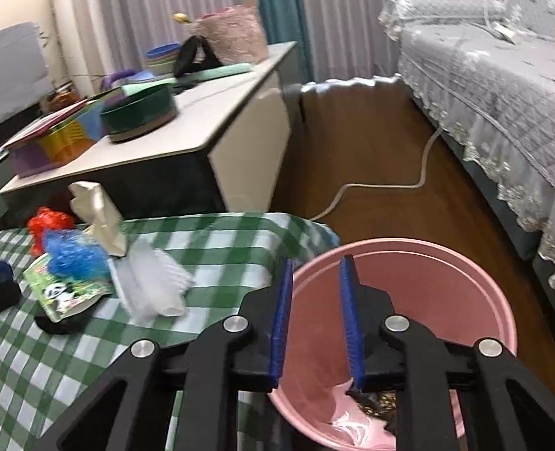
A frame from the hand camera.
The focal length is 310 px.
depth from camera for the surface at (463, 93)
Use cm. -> 65.4 cm
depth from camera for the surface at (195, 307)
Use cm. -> 29.2 cm
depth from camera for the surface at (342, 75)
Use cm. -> 191.9 cm
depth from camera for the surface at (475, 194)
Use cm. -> 76.2 cm
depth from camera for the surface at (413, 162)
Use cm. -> 96.8 cm
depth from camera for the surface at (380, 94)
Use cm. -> 163.4 cm
